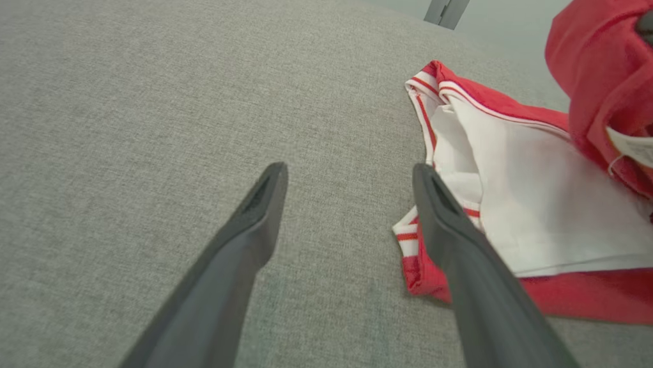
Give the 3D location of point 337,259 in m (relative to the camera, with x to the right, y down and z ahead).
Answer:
(0.006, 0.037, 0.158)

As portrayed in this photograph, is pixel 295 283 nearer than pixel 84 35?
Yes

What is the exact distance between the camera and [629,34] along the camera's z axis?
0.344 feet

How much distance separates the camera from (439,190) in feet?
0.29

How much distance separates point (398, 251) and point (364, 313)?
0.121 feet

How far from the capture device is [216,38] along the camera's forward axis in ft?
0.79

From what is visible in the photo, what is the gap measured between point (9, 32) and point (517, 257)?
350mm

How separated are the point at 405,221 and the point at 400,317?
0.05 metres

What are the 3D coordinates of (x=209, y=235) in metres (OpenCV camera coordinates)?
(-0.055, 0.024, 0.152)

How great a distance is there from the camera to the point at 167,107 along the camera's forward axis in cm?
18.7

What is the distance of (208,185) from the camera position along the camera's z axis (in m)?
0.16

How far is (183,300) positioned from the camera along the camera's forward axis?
0.212 feet

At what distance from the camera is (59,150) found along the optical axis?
15.8 cm

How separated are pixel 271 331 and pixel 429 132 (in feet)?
0.53

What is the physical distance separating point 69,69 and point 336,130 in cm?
17.3

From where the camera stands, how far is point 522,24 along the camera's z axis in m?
0.63

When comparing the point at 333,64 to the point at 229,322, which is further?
the point at 333,64

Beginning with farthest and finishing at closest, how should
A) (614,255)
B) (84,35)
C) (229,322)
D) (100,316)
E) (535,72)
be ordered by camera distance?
(535,72), (84,35), (614,255), (100,316), (229,322)

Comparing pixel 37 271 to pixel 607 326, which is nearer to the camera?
pixel 37 271

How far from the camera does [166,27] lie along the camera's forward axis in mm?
236

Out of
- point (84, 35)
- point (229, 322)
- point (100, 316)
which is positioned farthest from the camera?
point (84, 35)

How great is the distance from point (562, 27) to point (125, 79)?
250 millimetres

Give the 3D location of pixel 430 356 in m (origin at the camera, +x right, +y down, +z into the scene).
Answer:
(0.048, 0.078, 0.144)
